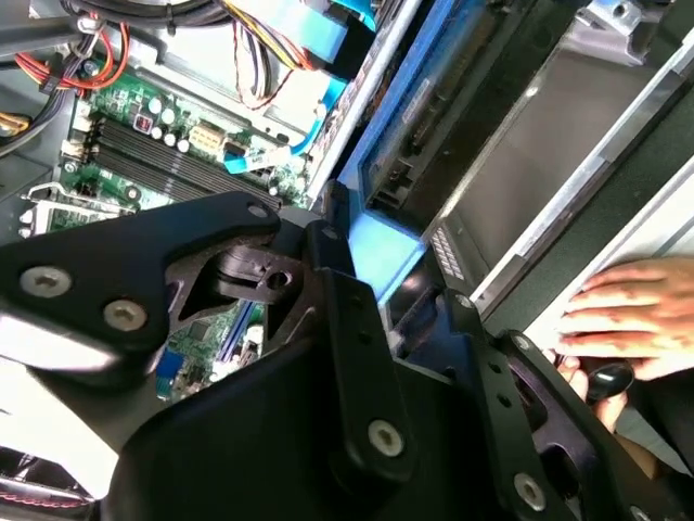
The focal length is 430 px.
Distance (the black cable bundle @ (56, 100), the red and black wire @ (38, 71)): 3.9cm
